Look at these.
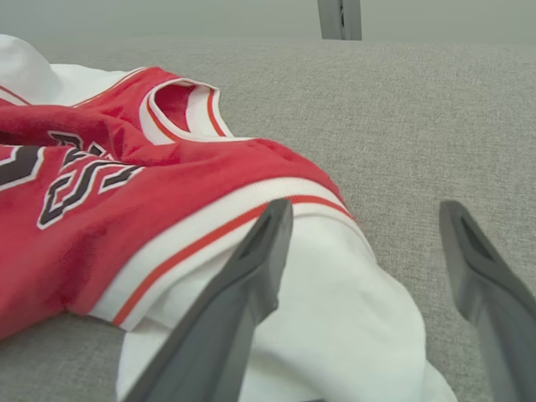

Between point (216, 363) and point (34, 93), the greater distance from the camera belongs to point (34, 93).
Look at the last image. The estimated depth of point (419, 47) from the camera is 33 cm.
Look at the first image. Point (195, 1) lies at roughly 71 cm from the camera.
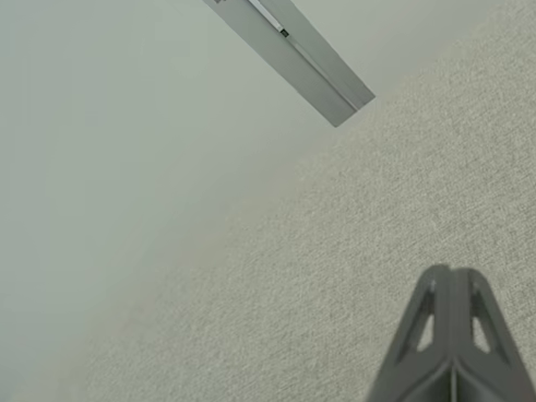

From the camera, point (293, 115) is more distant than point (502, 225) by 57 cm.
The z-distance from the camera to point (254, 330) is 31 cm.
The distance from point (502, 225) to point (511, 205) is 1 cm.
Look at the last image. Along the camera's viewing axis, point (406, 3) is 66 cm out.
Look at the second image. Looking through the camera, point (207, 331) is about 36 cm away.
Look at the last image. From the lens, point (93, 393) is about 46 cm away.
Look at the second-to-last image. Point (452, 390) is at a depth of 12 cm.
